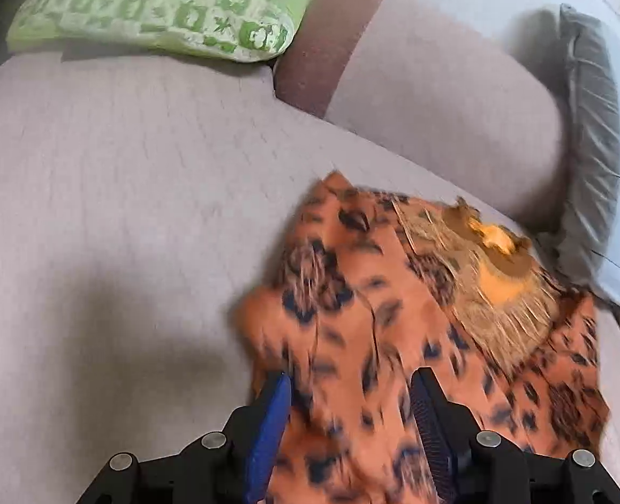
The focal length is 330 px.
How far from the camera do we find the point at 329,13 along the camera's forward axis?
14.61 inches

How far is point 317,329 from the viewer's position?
23.3 centimetres

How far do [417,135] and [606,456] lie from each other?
0.56 metres

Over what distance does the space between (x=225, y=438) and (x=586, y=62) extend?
0.73 m

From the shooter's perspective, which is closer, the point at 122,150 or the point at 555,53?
the point at 122,150

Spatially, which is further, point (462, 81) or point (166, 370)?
point (462, 81)

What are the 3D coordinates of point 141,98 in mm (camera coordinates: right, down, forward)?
(-214, -196, 343)

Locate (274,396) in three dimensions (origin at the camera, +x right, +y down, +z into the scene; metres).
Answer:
(-0.012, 0.045, 0.097)

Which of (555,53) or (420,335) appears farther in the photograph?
(555,53)

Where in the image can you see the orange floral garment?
(399, 354)

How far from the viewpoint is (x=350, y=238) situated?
0.995ft

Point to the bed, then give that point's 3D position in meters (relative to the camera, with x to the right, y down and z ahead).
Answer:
(104,220), at (-0.181, -0.032, 0.248)

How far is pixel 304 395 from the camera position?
7.75 inches

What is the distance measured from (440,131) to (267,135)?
22.4cm

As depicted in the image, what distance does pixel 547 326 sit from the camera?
0.35 metres

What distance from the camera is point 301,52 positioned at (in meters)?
0.39

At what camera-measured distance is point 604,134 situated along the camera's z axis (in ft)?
1.10

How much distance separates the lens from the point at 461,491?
0.05 m

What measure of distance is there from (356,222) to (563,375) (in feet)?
1.08
